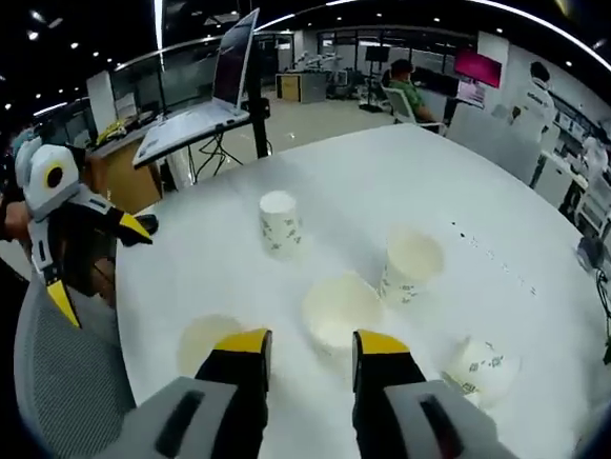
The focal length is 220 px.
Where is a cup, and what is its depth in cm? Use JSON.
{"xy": [280, 221], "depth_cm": 29.4}
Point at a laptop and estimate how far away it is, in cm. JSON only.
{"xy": [181, 130], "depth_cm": 41.6}
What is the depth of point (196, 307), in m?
0.265
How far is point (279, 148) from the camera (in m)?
2.296
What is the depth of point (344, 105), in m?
4.000
